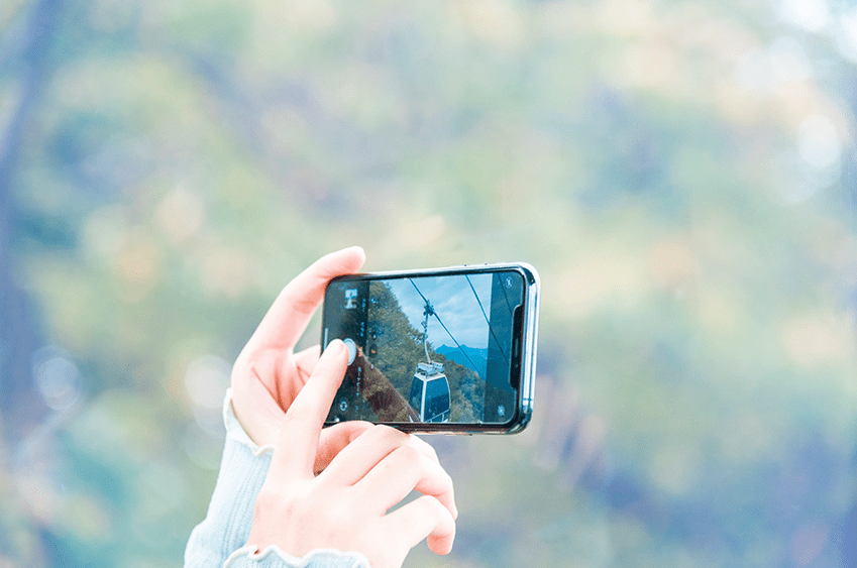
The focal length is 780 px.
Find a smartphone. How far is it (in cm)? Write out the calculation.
Pixel: (436, 348)
Edge pixels: (321, 344), (535, 348)
Size in pixels = sqrt((535 - 321)**2 + (348 - 344)**2) = 214 px
Physical size ~ 14.0 cm
Depth = focal length * physical size / size in pixels = 780 * 14.0 / 214 = 51.0 cm
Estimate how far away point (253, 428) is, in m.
0.567
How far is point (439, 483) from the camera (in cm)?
50.9
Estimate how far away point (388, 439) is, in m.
0.490
